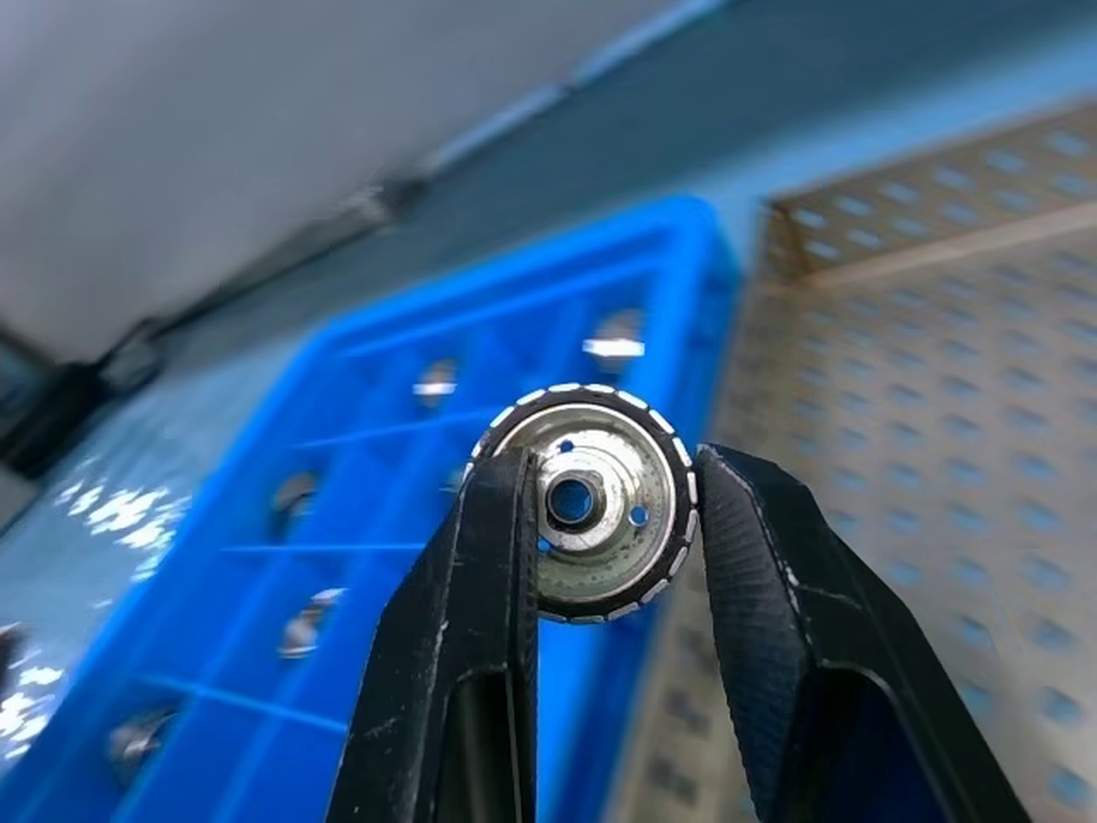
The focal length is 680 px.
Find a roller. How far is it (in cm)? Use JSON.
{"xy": [592, 504], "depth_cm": 10.0}
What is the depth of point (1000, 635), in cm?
15.1
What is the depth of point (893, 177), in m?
0.222
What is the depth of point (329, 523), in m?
0.272
